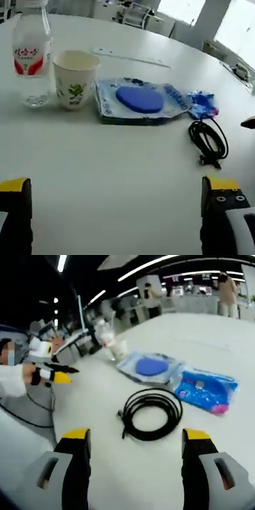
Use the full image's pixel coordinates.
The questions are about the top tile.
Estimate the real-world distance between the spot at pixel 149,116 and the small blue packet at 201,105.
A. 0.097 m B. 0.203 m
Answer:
B
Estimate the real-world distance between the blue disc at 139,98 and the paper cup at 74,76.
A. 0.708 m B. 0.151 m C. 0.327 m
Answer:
B
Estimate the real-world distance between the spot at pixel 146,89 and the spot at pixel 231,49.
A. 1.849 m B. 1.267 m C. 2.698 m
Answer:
C
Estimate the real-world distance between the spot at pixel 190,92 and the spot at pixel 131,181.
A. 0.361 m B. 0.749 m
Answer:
A
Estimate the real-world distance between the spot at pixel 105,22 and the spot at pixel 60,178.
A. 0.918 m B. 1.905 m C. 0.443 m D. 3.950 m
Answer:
A
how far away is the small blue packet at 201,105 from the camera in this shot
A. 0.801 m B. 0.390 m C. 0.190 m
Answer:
B
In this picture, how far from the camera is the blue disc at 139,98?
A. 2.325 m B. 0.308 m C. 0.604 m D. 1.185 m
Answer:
B
